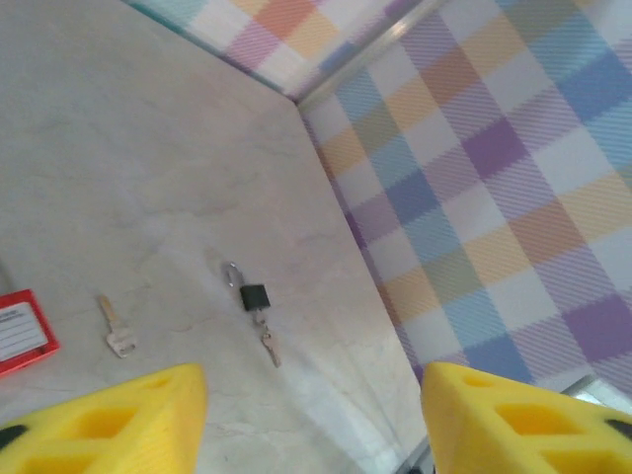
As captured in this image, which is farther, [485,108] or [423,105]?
[423,105]

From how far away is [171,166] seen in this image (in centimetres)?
44.8

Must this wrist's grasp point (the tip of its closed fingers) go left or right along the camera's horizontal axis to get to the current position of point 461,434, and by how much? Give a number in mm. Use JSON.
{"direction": "right", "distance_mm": 28}

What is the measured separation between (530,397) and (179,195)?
41.7cm

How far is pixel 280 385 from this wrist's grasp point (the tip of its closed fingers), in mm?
348

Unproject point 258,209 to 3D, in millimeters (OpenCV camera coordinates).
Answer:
(-74, -40, 548)

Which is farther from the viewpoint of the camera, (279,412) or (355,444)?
(355,444)

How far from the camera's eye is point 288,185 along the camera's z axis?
0.66 metres

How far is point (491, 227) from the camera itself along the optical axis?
0.71 m

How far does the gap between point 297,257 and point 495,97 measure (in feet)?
1.60

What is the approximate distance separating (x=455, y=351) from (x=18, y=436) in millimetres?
765

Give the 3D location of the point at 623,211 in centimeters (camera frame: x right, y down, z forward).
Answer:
(49.4, -4.2, 60.5)

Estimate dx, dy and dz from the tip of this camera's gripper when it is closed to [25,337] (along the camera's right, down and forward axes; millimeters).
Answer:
(-177, 26, 144)

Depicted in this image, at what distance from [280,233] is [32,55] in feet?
1.12

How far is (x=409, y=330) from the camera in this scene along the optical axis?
2.555ft

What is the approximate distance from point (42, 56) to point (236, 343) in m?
0.34

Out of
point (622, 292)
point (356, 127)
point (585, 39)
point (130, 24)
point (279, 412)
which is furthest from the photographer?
point (356, 127)

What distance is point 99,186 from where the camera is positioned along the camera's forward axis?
357 mm

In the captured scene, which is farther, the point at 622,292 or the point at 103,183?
the point at 622,292

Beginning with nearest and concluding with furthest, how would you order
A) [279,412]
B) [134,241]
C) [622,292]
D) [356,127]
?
1. [134,241]
2. [279,412]
3. [622,292]
4. [356,127]

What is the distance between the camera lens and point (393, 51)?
82.8 centimetres

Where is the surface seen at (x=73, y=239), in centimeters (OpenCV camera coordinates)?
(-19.3, 0.1, 31.3)

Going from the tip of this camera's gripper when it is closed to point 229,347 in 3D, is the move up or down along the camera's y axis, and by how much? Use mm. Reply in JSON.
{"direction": "down", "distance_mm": 74}

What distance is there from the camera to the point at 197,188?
0.47m

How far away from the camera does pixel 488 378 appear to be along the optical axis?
0.262 feet

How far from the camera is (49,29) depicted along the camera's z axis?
0.40 meters

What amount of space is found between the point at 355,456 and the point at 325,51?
757 mm
